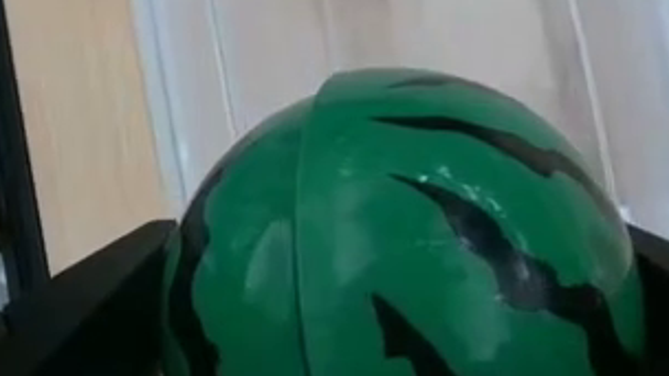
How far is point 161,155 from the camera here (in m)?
0.260

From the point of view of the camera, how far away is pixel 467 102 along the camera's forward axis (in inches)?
3.40

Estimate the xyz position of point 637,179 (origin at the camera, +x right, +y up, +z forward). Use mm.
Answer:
(90, 3, 214)

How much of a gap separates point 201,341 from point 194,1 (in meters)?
0.193

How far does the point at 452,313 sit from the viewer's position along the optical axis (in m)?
0.074

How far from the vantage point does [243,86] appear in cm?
24.8

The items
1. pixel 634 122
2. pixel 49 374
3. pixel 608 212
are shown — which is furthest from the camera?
pixel 634 122

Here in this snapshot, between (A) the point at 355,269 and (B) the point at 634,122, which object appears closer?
(A) the point at 355,269

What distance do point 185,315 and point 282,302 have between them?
13mm

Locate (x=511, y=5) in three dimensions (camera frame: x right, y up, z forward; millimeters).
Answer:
(55, 57, 220)

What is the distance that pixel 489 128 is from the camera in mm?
83

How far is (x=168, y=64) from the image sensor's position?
256mm

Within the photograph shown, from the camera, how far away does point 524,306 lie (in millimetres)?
75

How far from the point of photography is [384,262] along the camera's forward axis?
75mm

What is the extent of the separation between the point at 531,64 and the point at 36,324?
0.593 ft

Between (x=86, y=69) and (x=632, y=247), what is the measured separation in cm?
22.4

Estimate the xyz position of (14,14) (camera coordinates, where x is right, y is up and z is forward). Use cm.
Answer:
(-12.6, 6.8, 27.4)

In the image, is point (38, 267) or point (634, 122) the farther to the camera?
point (38, 267)

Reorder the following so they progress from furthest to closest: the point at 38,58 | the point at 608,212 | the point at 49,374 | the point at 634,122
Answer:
the point at 38,58 > the point at 634,122 > the point at 608,212 > the point at 49,374

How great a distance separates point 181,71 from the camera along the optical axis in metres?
0.255

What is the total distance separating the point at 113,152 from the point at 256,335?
0.204 meters

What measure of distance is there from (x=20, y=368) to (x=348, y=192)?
36 millimetres
